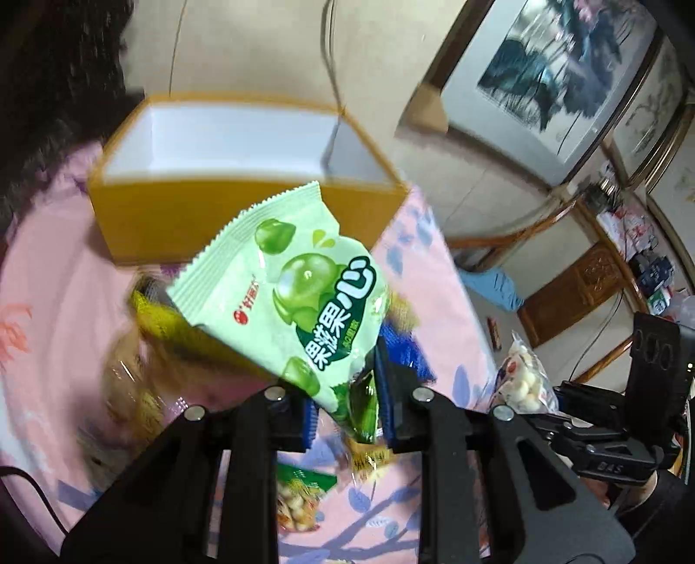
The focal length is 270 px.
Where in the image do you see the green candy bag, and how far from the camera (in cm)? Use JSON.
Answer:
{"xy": [300, 300], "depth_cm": 9.1}

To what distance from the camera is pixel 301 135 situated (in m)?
0.395

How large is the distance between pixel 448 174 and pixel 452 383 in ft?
1.785

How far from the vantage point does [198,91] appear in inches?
13.45

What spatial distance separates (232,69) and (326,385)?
504mm

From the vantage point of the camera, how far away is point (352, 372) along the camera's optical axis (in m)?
0.092

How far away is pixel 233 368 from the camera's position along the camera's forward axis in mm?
187

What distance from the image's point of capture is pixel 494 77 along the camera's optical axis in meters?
0.373

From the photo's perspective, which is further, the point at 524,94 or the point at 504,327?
the point at 504,327

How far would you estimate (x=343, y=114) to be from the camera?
36.7 cm

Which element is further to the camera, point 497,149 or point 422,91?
point 497,149

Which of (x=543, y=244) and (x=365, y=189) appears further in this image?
(x=543, y=244)

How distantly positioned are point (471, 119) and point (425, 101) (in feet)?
0.434

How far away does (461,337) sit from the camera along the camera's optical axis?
1.096ft

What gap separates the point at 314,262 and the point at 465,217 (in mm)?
815

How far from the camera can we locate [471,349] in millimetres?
329

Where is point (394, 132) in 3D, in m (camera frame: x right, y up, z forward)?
(0.102, 0.311, 0.511)

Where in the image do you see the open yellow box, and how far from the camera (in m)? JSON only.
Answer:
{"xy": [173, 217], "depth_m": 0.194}

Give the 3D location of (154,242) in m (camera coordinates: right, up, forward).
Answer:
(-0.185, 0.032, 0.208)
